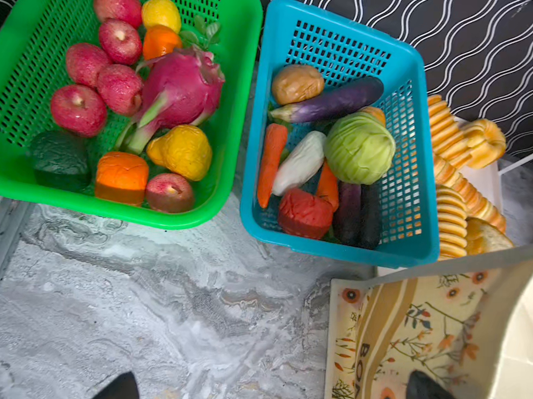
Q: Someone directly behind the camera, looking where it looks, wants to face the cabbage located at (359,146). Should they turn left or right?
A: right
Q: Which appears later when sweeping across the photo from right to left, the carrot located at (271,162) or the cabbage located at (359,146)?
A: the carrot
